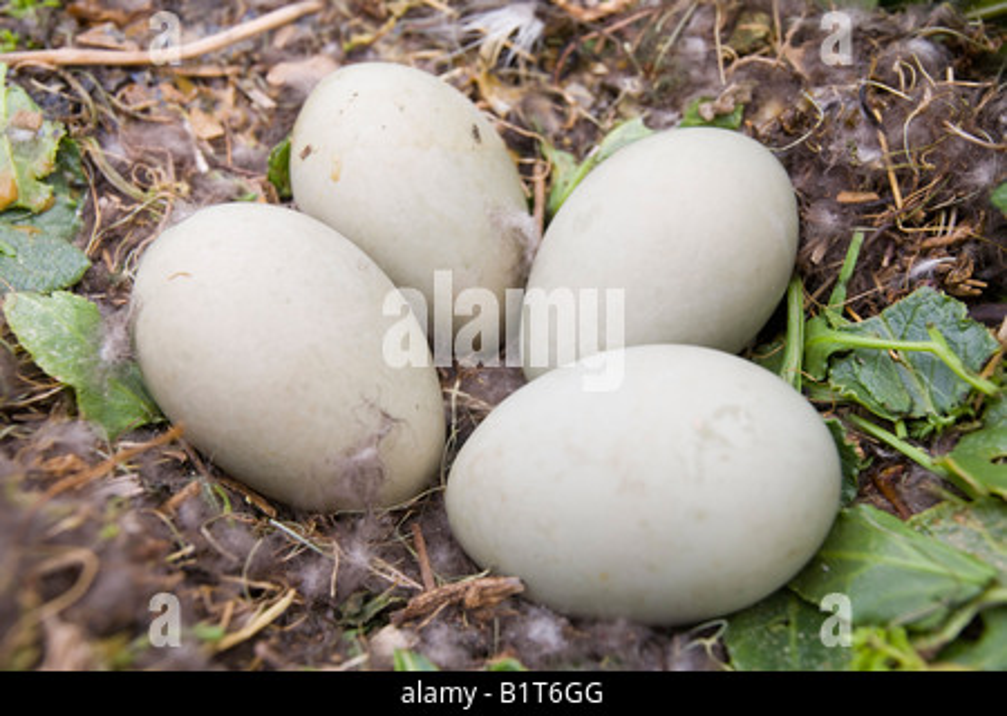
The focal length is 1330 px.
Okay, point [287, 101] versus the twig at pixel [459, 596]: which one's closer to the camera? the twig at pixel [459, 596]
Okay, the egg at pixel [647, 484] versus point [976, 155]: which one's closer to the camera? the egg at pixel [647, 484]
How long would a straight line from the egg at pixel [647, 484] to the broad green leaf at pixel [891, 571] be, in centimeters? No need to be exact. 4 centimeters
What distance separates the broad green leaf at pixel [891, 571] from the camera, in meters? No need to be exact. 0.20 meters
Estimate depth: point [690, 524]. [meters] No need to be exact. 0.19 meters
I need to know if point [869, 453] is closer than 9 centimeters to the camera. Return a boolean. false
